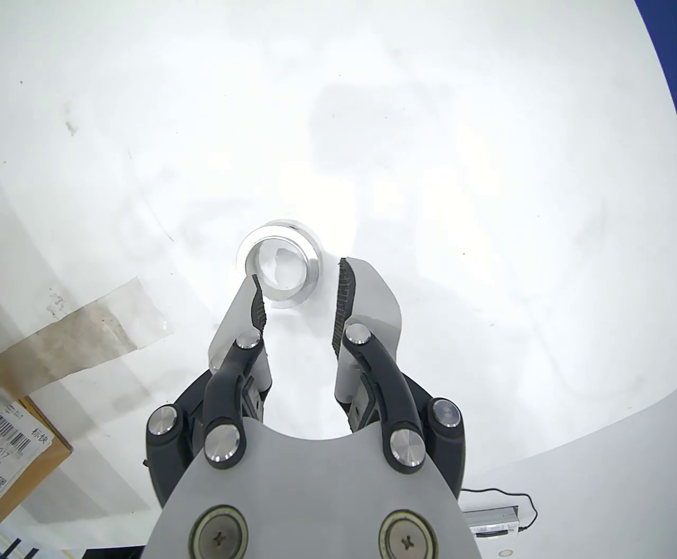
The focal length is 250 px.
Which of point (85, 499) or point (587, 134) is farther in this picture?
point (85, 499)

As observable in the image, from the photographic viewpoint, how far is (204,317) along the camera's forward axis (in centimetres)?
18.1

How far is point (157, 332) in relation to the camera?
19.1 cm

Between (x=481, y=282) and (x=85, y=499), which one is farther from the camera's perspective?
(x=85, y=499)

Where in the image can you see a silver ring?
(312, 259)

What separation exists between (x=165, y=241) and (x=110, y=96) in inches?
3.67

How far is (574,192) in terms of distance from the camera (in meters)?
0.130

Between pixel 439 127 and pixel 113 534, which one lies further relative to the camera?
pixel 113 534

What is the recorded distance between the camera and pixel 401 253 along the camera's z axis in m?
0.151

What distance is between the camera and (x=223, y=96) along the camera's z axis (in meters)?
0.139

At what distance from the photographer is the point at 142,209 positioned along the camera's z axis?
165 mm

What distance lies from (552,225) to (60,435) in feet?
1.513

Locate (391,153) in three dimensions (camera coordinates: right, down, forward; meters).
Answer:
(0.036, -0.065, 0.136)

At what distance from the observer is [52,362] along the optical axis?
0.218 meters

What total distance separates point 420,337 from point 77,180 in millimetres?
252

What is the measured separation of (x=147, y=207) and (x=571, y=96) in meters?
0.255

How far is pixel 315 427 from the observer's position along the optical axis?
0.640 ft

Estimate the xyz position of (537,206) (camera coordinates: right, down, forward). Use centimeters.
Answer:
(12.0, -3.7, 13.5)
